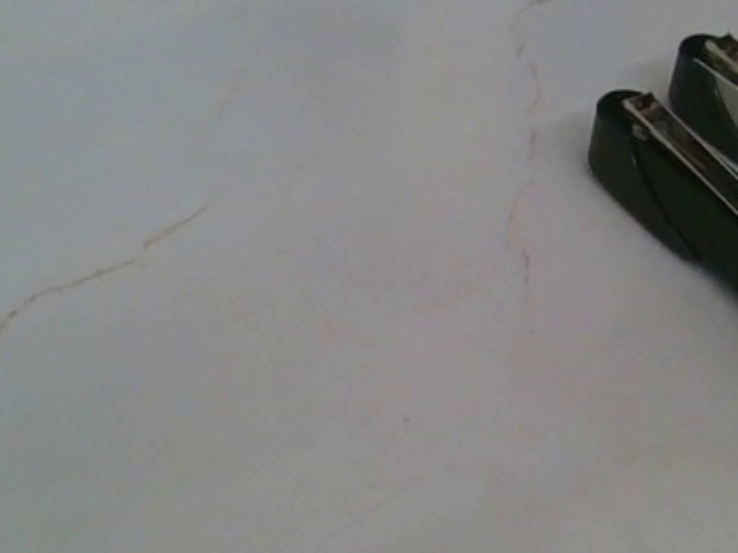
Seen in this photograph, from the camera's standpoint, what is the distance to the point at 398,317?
0.254 m

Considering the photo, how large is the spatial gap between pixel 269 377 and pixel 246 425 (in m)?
0.017

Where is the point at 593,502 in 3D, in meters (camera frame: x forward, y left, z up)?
(0.212, -0.061, -0.061)

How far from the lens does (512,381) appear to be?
0.781ft

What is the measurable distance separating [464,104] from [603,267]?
94 mm

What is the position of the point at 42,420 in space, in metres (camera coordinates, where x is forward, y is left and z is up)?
(0.229, 0.087, -0.039)

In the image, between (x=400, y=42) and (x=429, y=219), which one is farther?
(x=400, y=42)

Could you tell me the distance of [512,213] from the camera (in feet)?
0.935

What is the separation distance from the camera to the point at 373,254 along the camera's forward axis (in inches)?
10.66

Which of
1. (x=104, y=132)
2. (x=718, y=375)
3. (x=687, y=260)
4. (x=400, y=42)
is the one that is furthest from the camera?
(x=400, y=42)

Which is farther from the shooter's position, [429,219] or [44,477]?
[429,219]

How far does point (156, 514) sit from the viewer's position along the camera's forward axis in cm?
21.1

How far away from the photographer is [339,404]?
0.763 feet

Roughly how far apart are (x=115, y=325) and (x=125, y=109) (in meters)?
0.101

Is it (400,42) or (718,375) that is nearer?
(718,375)

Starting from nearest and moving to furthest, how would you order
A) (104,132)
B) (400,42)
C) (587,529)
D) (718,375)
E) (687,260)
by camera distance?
(587,529) → (718,375) → (687,260) → (104,132) → (400,42)

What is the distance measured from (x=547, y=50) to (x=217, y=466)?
8.96 inches

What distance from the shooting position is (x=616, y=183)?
28.6cm

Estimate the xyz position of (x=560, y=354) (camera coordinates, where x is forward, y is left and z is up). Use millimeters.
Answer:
(245, -59, -24)

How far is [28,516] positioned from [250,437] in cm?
5.7

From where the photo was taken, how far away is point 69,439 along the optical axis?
0.739ft

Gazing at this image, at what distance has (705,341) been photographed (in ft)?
0.814

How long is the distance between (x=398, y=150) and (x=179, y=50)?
10.0 centimetres
